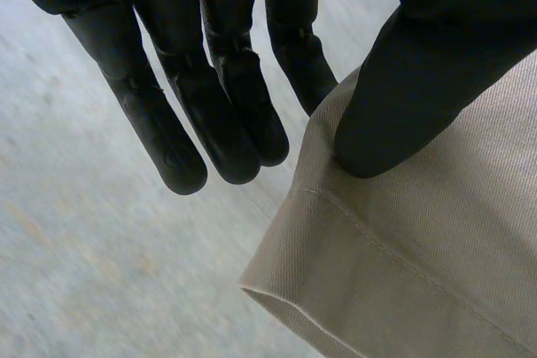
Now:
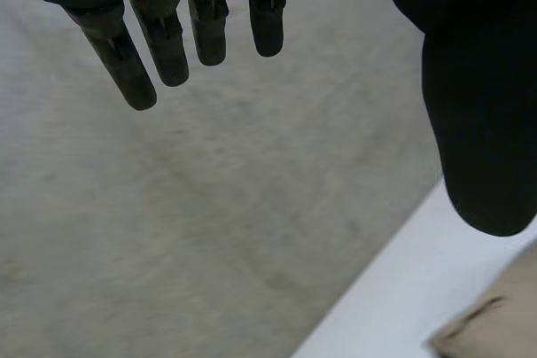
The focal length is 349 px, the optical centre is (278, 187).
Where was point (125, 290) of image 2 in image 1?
[225, 279]
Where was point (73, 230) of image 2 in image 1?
[184, 233]
